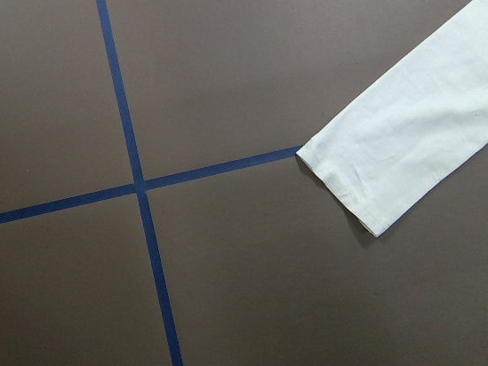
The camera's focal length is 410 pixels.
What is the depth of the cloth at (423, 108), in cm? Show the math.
Physical span ≈ 12.8 cm
Edge pixels: (390, 69), (467, 159)
Span in the image = √((467 − 390)² + (159 − 69)²) = 118 px
Distance from the camera = focal length × physical span / span in the image = 410 × 12.8 / 118 = 44.5 cm
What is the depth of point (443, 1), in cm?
47.2
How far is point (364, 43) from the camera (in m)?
0.46
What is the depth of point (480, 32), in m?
0.47
